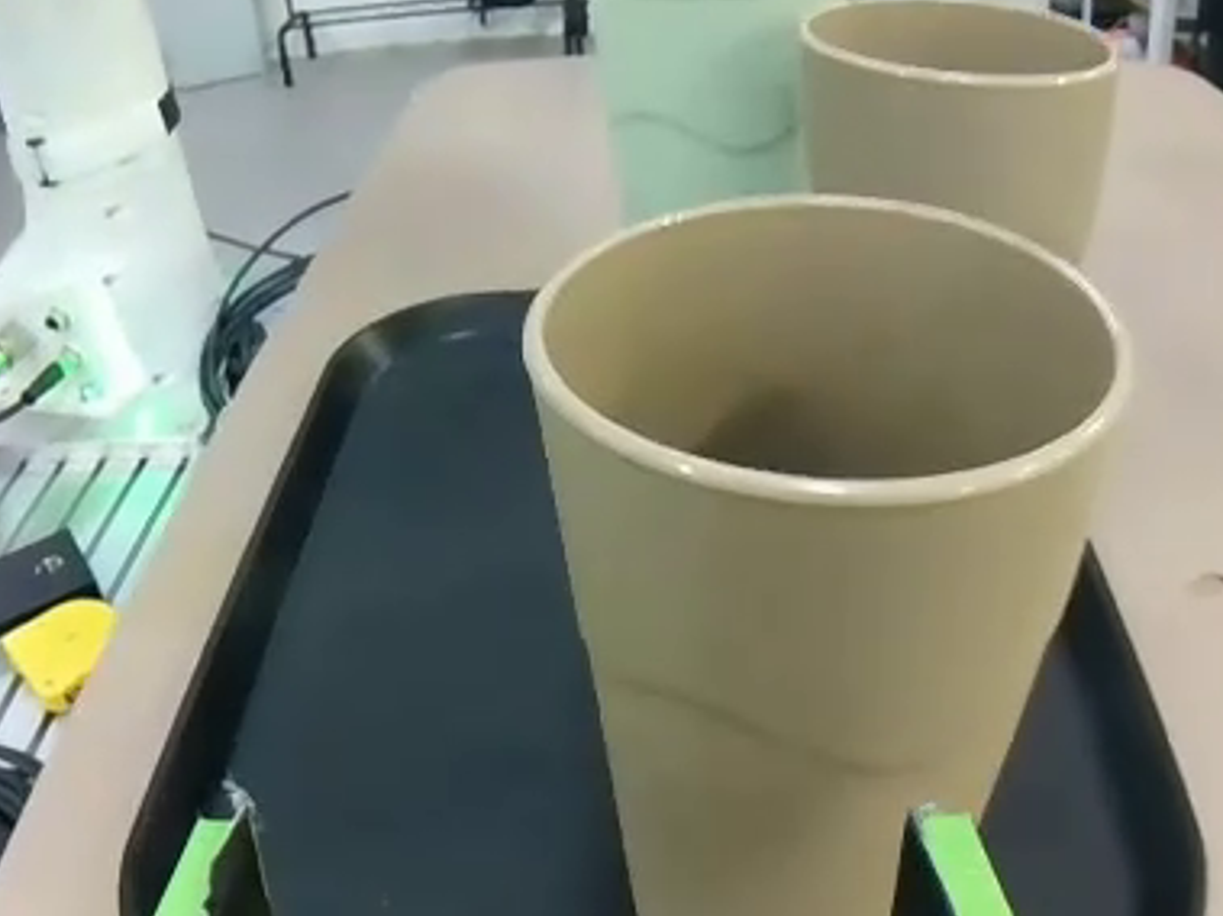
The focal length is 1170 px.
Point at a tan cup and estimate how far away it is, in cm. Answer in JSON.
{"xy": [830, 417], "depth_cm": 21.3}
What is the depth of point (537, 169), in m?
0.637
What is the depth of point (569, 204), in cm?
59.2
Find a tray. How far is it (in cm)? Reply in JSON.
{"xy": [395, 691], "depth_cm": 32.9}
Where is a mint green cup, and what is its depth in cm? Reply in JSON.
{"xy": [695, 17], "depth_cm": 32.8}
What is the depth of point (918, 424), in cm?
20.4
